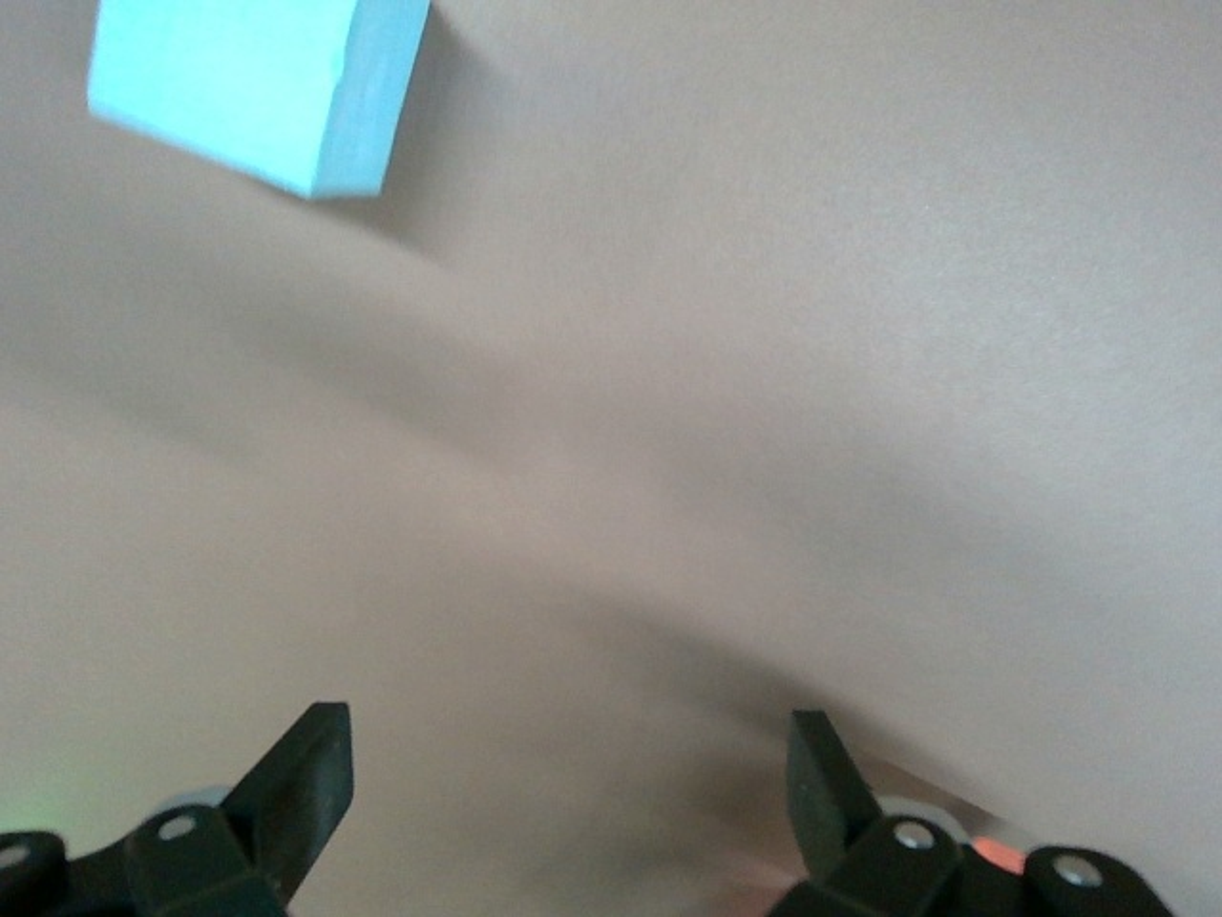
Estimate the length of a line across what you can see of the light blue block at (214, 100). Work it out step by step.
True size: about 8.3 cm
Endpoints: (88, 100), (403, 100)
Size in the image = 403 - 88 = 315 px
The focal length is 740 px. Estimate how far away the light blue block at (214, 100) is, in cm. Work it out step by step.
Depth = focal length * true size / size in the image = 740 * 8.3 / 315 = 19.5 cm
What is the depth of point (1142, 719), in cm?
33.1
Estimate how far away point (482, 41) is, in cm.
23.3
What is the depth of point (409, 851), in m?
0.35
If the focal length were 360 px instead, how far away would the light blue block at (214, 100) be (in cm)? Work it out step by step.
Depth = focal length * true size / size in the image = 360 * 8.3 / 315 = 9.5 cm
